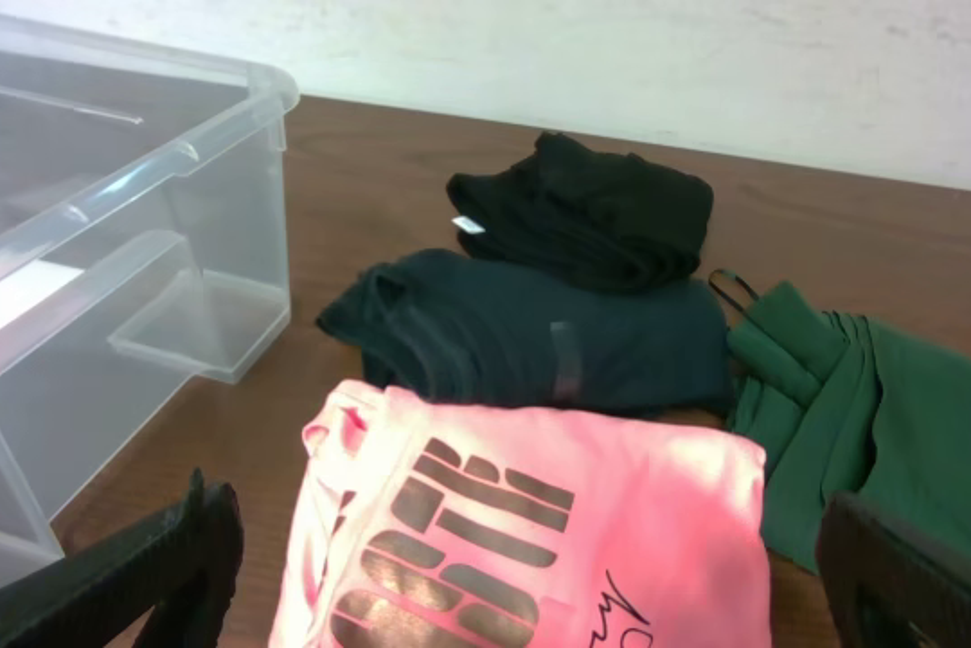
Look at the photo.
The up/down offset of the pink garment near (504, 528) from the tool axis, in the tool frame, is 0.083 m down.
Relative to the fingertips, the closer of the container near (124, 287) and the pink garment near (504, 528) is the pink garment.
